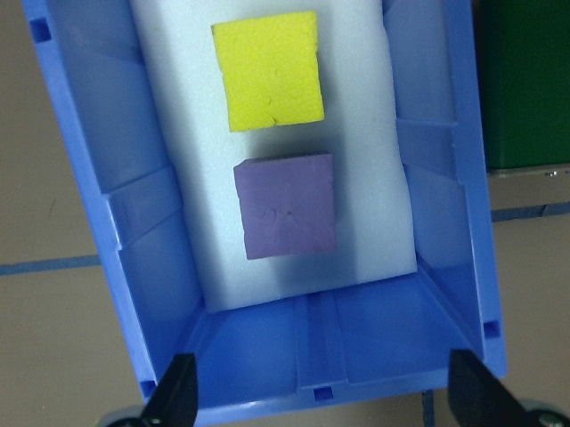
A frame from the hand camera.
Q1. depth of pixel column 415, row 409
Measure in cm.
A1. 37.0 cm, roughly.

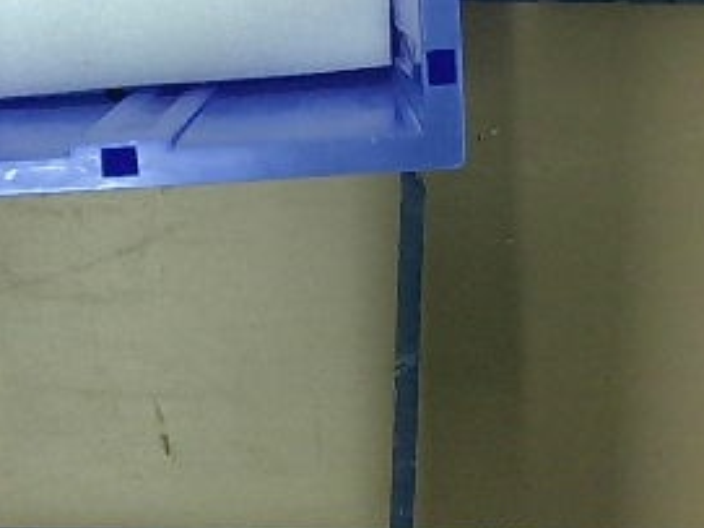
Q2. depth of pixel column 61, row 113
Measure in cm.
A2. 44.3 cm, roughly.

